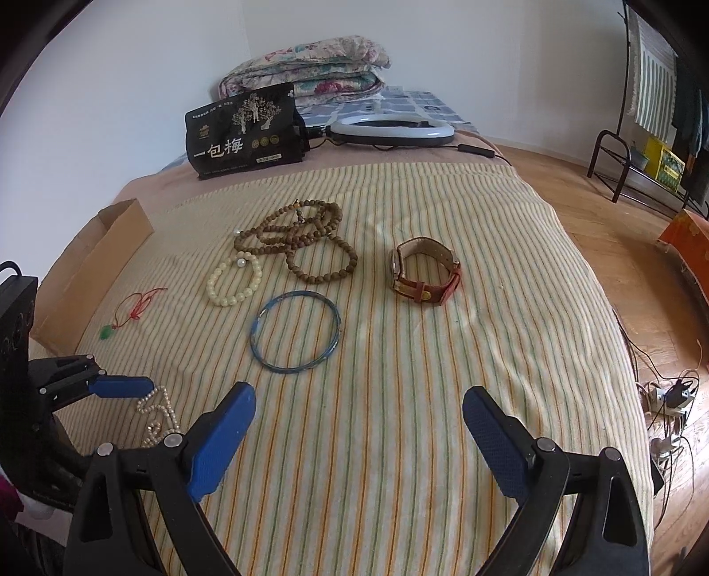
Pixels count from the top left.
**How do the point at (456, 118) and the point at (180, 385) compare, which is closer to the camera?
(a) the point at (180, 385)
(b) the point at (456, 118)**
(a) the point at (180, 385)

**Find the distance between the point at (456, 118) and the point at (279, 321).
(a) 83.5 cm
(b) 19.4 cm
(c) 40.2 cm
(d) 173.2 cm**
(a) 83.5 cm

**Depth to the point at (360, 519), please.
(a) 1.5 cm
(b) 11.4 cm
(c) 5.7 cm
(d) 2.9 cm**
(b) 11.4 cm

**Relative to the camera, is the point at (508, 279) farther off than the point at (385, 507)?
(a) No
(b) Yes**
(b) Yes

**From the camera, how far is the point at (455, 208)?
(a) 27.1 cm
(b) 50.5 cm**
(a) 27.1 cm

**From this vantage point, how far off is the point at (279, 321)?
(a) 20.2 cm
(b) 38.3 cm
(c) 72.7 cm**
(a) 20.2 cm

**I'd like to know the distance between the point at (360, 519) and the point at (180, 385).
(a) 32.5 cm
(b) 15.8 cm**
(b) 15.8 cm

